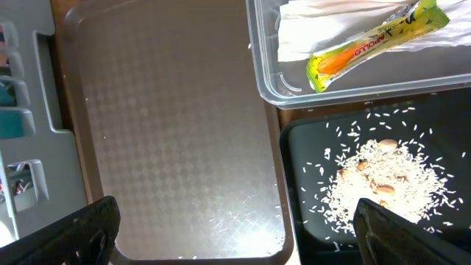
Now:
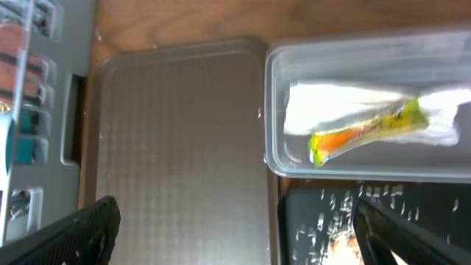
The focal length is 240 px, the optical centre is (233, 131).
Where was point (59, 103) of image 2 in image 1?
[30, 68]
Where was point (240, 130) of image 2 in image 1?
[230, 67]
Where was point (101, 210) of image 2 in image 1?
on the gripper
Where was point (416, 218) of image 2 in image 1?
[431, 132]
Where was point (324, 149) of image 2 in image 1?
[325, 71]
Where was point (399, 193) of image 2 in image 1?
[412, 108]
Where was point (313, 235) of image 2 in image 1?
[320, 165]
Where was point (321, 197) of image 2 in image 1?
[327, 125]
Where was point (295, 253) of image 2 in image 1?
[303, 185]
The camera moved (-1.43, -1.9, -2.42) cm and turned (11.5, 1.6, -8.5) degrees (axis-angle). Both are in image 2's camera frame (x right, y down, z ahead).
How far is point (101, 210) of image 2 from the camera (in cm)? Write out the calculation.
In image 1: it moves with the camera, so can't triangulate
Estimated depth ≈ 8.4 cm
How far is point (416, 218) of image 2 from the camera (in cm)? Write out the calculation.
In image 1: (431, 132)
Lens distortion: small
Corrected for the turn = (431, 132) rotated by (-11.5, -1.6, 8.5) degrees = (420, 210)
Parallax in y = 210 - 218 = -8 px, too small to triangulate
Estimated depth ≈ 27.9 cm
